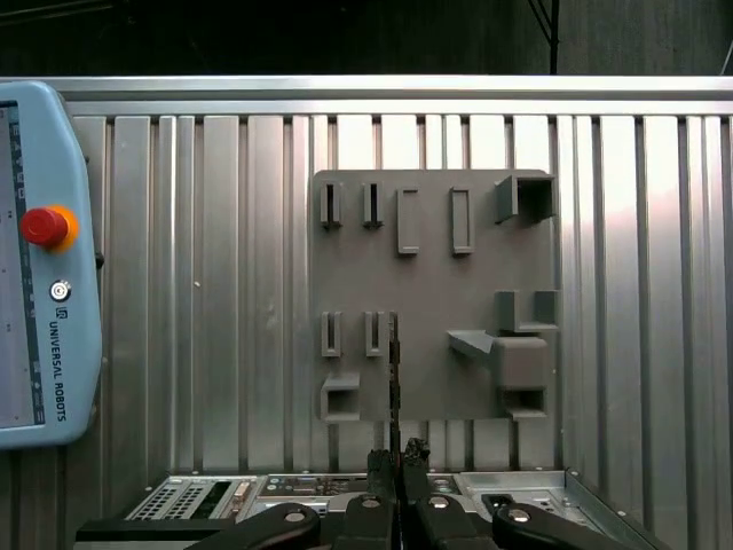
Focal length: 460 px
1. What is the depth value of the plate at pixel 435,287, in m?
0.393 m, roughly.
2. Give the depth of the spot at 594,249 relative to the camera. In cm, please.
40.3 cm.
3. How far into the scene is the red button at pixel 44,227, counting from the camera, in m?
Depth: 0.337 m.
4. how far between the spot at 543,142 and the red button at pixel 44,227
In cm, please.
Looks like 41.4 cm.
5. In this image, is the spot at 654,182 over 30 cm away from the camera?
yes
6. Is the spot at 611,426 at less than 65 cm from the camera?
yes
